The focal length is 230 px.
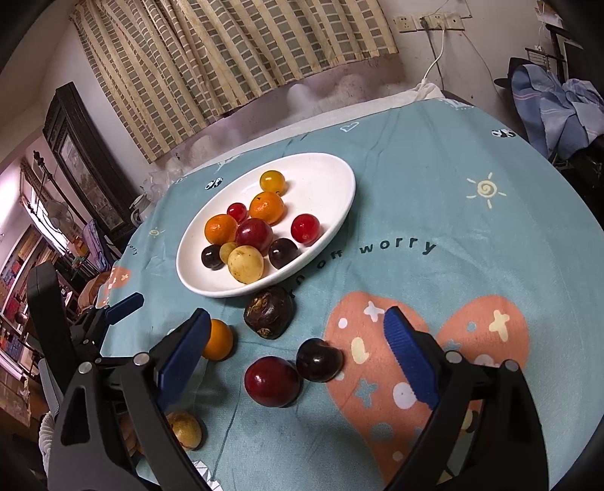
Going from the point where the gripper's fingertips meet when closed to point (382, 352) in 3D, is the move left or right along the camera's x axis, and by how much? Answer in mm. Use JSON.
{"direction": "right", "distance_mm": 56}

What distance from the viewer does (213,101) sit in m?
0.794

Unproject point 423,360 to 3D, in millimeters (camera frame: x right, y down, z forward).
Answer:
(43, 39, 65)

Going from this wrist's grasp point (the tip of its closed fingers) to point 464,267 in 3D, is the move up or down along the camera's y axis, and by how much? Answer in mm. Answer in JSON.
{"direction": "up", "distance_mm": 20}

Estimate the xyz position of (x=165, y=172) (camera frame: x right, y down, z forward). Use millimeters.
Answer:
(-818, -458, 1205)

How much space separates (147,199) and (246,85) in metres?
0.728

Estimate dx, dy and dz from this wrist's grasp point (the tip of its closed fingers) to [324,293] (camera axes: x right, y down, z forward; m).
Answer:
(0.021, 0.003, 0.066)

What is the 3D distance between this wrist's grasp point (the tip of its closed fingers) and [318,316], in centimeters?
6.1

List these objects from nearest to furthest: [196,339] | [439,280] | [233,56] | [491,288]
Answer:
[196,339], [491,288], [439,280], [233,56]

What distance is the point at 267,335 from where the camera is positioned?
18.3cm

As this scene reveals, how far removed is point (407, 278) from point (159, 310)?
318 mm

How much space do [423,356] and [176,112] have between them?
1.368m

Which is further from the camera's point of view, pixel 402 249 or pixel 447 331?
pixel 402 249

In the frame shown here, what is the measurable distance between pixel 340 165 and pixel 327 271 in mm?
147

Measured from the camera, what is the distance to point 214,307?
0.244m

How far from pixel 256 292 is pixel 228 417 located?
11.9 cm

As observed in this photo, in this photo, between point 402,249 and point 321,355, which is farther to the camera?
point 402,249

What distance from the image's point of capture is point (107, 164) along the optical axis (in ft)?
3.608

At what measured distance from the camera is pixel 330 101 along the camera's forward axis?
906mm

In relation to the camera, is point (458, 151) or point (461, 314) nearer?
point (461, 314)

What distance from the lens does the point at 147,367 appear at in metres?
0.058

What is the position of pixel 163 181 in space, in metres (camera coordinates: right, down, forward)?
(-0.781, -0.377, 1.134)

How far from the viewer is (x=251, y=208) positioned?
28.9 centimetres

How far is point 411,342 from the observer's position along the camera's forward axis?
0.075m

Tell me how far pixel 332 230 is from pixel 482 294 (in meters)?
0.135

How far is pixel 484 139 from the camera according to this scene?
21.6 centimetres

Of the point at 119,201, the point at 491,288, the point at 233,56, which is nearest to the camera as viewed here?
the point at 491,288
